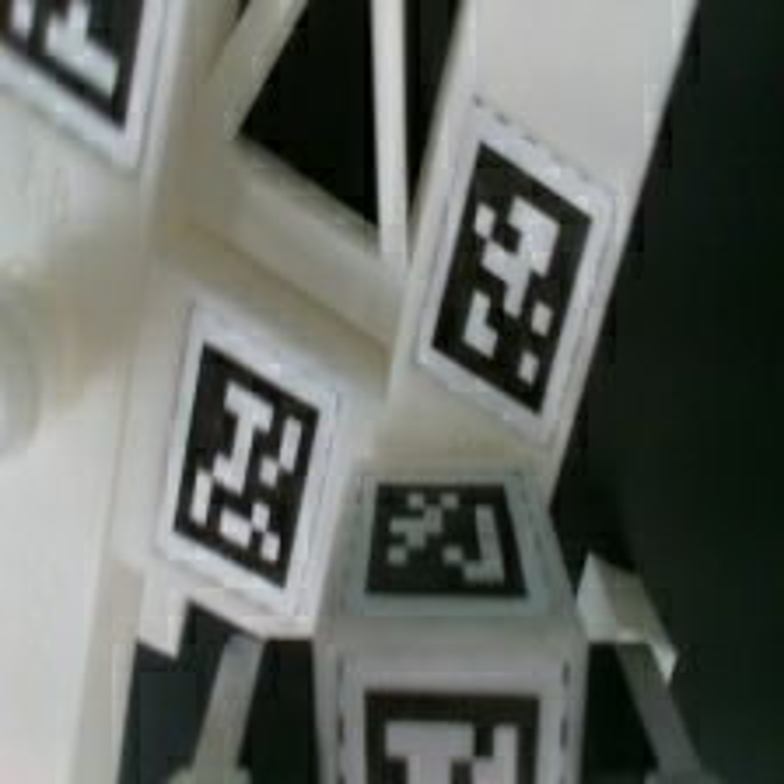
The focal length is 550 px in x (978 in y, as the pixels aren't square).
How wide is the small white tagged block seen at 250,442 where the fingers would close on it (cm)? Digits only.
2.5

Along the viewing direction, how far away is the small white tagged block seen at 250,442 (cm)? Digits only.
9.0

